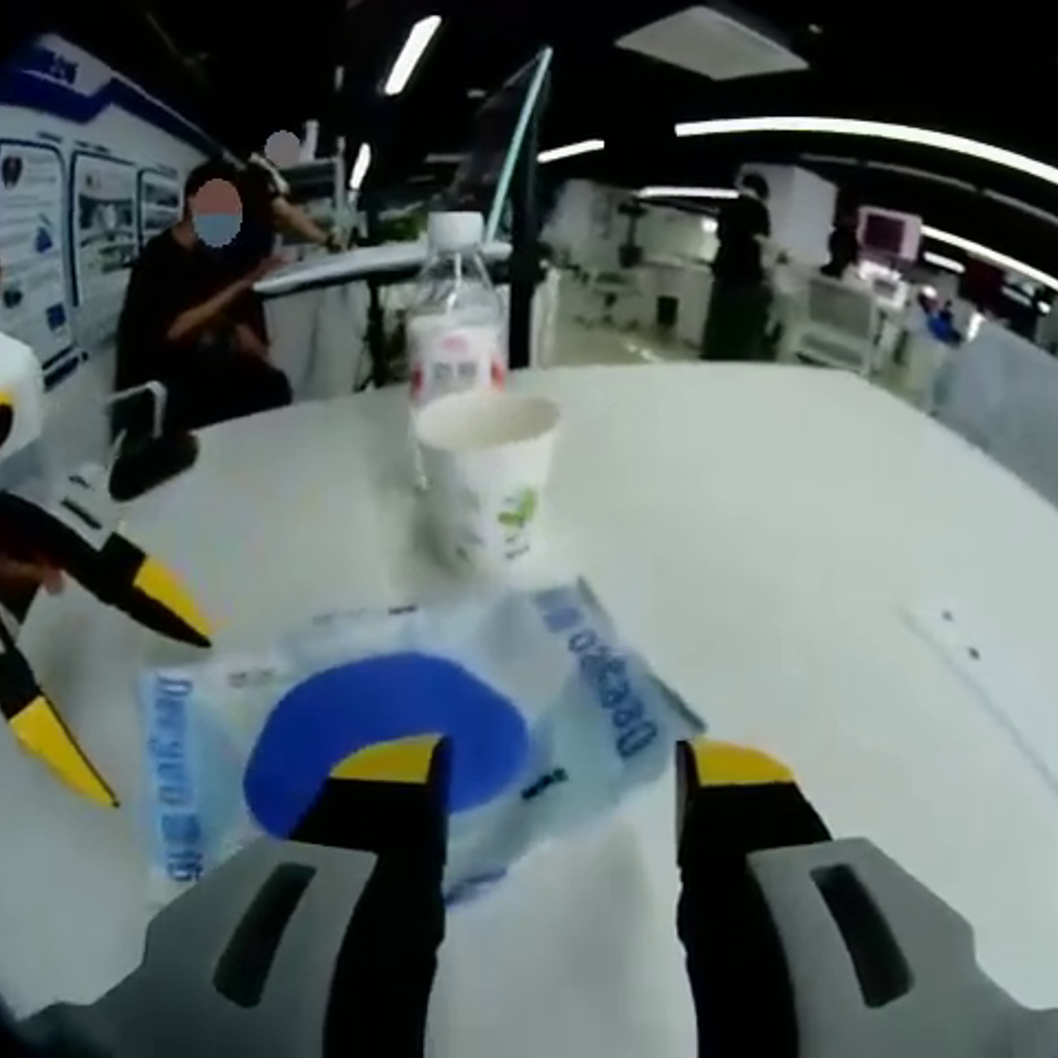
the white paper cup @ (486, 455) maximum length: 9 cm
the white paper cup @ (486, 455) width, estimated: 5 cm
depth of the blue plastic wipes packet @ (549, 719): 17 cm
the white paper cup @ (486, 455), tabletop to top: 8 cm
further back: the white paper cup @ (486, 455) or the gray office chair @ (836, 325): the gray office chair
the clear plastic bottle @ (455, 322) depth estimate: 23 cm
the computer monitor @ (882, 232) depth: 201 cm
